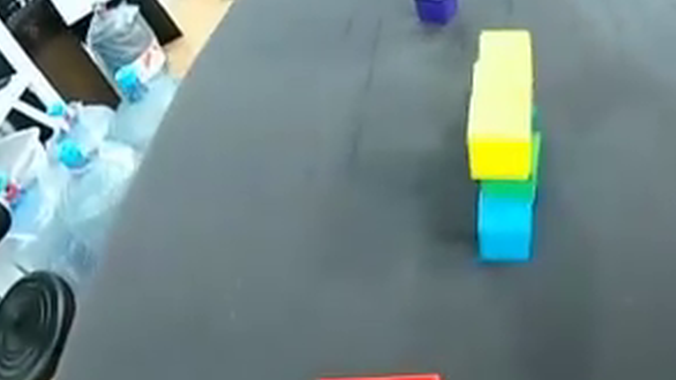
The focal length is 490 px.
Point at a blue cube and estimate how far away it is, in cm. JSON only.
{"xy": [504, 217], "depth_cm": 26.8}
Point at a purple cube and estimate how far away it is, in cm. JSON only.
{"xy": [437, 1], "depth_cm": 40.6}
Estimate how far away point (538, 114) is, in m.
0.345
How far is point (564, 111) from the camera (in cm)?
34.1
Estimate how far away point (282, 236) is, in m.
0.338
